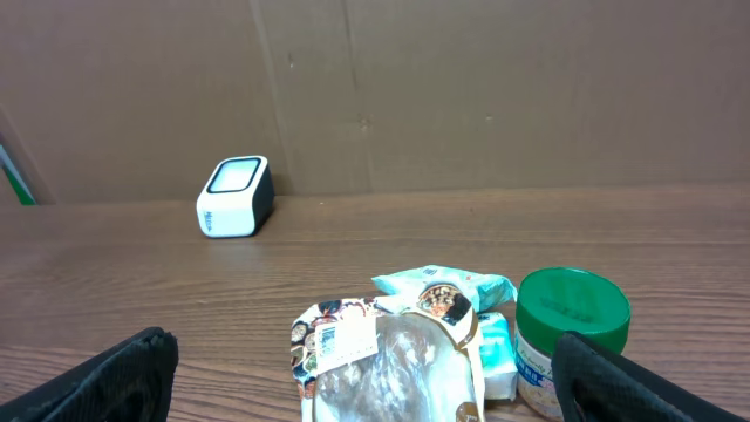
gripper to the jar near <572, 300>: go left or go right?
right
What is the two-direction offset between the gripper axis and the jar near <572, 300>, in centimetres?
13 cm right, 8 cm down
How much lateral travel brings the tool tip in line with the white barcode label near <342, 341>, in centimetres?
2 cm left
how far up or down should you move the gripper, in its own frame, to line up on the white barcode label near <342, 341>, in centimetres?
13 cm down
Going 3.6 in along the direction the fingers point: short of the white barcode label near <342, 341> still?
yes
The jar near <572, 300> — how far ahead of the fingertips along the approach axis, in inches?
5 in
